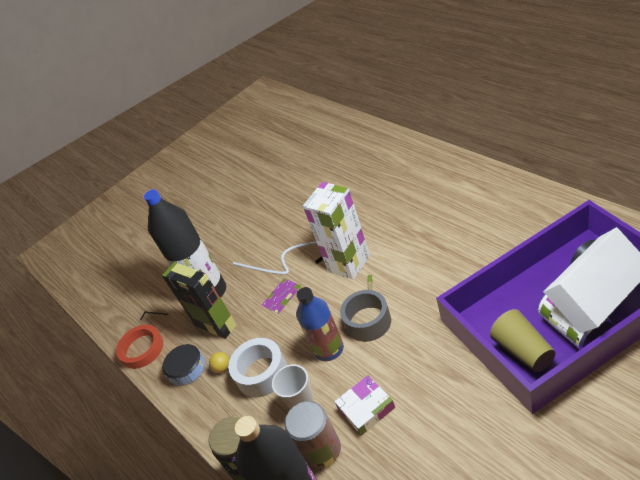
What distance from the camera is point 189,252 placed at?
4.616ft

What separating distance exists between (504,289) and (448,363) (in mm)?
201

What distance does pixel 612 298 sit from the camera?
3.664 ft

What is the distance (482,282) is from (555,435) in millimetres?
320

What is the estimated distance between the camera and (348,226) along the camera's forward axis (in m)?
1.381

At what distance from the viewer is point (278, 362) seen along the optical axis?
1289 mm

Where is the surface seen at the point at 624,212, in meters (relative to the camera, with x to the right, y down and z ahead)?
(0.637, -0.058, 1.379)

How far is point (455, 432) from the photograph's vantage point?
3.750 ft

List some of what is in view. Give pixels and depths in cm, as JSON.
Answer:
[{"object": "can", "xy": [183, 364], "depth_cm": 136.7}]

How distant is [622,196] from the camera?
2532mm

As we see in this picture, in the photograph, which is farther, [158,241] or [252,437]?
[158,241]

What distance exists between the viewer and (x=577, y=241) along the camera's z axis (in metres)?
1.356

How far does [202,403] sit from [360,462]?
0.360m

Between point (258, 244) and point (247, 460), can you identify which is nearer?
point (247, 460)

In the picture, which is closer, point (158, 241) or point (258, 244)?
point (158, 241)

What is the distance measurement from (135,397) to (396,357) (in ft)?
4.978

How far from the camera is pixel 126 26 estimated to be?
3835 mm

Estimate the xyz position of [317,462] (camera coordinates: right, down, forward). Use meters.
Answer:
(-0.004, 0.386, 1.144)
